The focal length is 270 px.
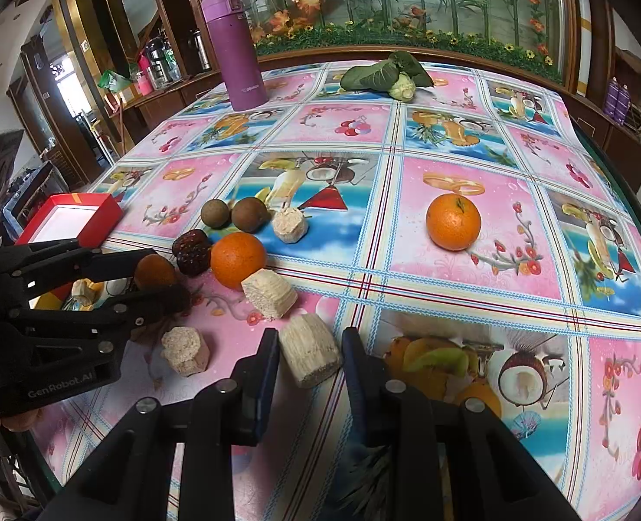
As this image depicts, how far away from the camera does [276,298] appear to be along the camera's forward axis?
12.6cm

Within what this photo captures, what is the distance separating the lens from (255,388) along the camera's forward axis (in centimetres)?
7.8

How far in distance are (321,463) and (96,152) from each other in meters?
4.392

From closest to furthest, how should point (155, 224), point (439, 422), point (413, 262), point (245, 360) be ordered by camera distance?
1. point (439, 422)
2. point (245, 360)
3. point (413, 262)
4. point (155, 224)

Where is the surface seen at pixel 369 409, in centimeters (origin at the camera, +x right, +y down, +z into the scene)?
(1.5, 4.5, 7.1)

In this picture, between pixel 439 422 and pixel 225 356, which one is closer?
pixel 439 422

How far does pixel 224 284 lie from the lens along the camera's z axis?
0.476ft

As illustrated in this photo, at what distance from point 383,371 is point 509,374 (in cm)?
7.8

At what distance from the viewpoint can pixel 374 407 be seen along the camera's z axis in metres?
0.071

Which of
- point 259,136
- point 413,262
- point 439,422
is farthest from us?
point 259,136

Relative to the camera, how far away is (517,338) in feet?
0.371

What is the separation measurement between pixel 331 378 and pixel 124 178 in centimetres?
40.4

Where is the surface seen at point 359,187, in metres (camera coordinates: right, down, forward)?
(0.031, -0.057, 0.203)

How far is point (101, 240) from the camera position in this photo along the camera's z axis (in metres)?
0.217

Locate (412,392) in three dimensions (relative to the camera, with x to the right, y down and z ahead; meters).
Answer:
(0.030, 0.042, 0.075)

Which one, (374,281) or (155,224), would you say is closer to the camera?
(374,281)

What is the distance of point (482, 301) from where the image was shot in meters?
0.131

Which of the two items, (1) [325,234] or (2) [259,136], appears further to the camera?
(2) [259,136]

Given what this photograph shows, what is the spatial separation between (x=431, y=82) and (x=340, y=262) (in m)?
0.345

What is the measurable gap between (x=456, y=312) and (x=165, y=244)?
219 mm

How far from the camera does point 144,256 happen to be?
15.3 centimetres

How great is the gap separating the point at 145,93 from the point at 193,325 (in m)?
1.943

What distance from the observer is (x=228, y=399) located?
0.069 meters
